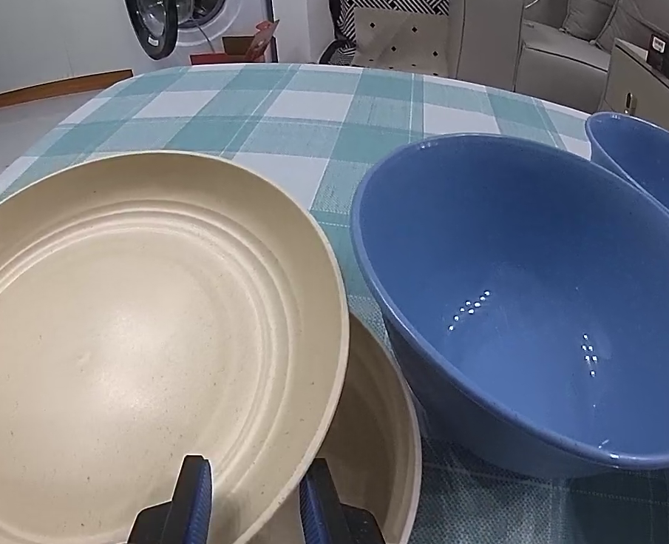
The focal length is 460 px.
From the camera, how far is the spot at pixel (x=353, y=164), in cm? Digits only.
35
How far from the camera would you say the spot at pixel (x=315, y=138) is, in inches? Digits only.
15
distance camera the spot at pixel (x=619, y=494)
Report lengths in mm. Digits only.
166
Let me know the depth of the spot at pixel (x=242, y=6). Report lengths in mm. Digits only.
1466
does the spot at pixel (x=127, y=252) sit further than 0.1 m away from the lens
yes
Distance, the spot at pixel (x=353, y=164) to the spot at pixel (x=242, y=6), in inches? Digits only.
58
